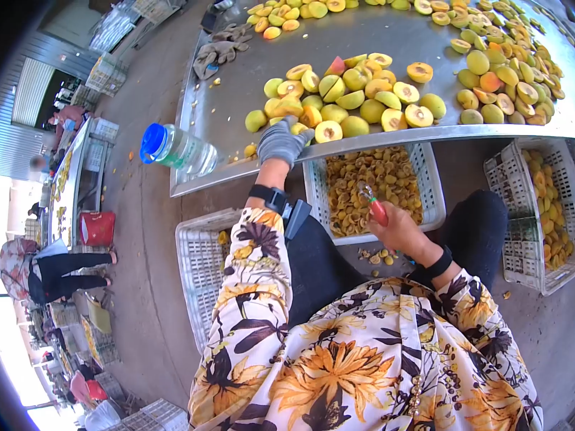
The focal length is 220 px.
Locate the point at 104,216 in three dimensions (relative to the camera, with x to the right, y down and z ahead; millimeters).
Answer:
(-1416, -10, 1266)

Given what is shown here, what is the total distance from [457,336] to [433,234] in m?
0.347

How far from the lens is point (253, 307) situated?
254mm

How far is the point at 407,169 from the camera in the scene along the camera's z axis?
65.7 centimetres

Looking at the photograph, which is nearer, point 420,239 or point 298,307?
point 420,239

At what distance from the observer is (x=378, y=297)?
329mm

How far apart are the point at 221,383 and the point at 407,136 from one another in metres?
0.461

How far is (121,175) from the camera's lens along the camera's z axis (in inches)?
56.33

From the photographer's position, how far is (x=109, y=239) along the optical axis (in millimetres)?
1358

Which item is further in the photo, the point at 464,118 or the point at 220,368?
the point at 464,118

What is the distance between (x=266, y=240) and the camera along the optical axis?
0.307 m

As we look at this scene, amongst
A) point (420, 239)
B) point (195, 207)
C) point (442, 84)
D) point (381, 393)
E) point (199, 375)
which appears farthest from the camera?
point (195, 207)

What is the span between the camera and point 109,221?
131.2 cm

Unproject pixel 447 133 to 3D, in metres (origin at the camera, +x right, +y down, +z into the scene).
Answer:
(0.300, -0.162, 0.320)

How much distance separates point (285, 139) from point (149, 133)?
290mm

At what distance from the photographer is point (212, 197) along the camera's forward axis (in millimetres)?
1055

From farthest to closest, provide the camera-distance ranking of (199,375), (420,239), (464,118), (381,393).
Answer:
(464,118), (420,239), (199,375), (381,393)

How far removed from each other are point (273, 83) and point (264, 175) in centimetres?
31.0

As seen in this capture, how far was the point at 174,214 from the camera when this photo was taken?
45.49 inches

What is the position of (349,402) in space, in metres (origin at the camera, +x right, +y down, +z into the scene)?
(0.048, 0.160, 0.133)

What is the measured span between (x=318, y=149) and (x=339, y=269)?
258 millimetres

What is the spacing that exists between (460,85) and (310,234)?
544mm

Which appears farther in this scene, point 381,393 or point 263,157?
point 263,157
